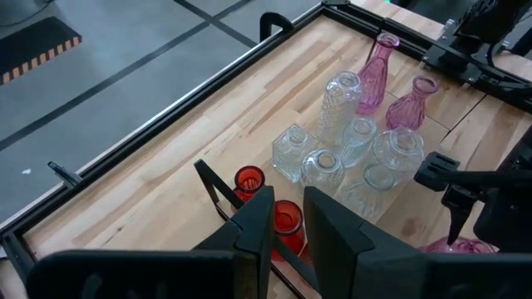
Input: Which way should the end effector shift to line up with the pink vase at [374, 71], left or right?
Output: The pink vase at [374, 71]? right.
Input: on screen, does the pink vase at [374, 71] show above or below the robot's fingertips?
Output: The pink vase at [374, 71] appears above the robot's fingertips in the photo.
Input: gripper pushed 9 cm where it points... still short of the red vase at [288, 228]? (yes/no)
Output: yes
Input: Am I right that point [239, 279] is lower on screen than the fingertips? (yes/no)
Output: Yes.
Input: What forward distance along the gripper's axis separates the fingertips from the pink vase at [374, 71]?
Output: Looks like 0.371 m.
